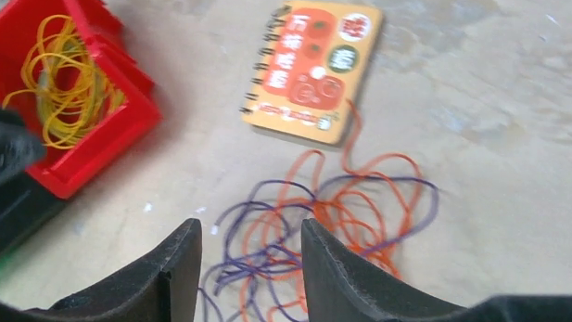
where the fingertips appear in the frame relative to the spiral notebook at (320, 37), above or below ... below
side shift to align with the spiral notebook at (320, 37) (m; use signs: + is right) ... 0.05
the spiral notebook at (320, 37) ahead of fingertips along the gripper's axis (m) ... 0.19
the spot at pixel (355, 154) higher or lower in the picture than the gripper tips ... higher
